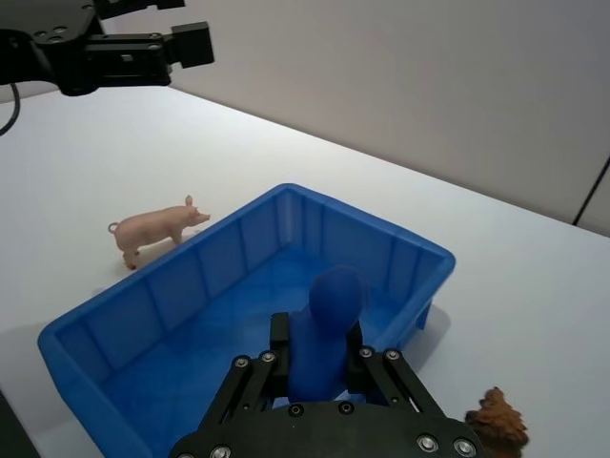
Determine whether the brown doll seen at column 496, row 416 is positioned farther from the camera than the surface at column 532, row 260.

no

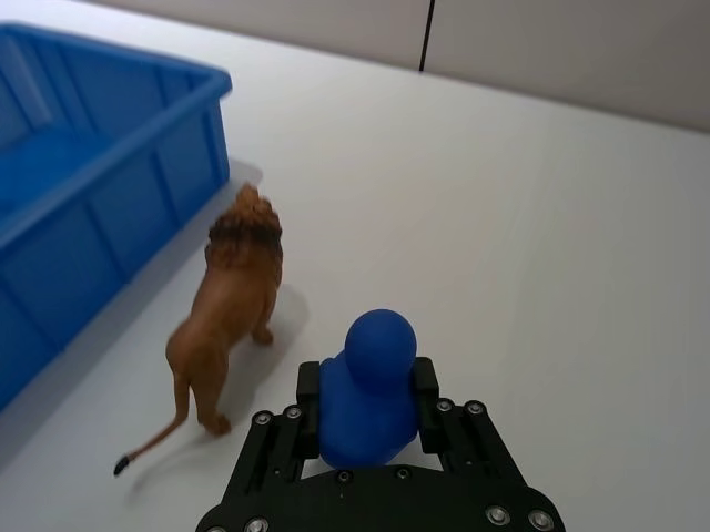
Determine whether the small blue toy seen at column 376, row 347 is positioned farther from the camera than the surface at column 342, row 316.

no

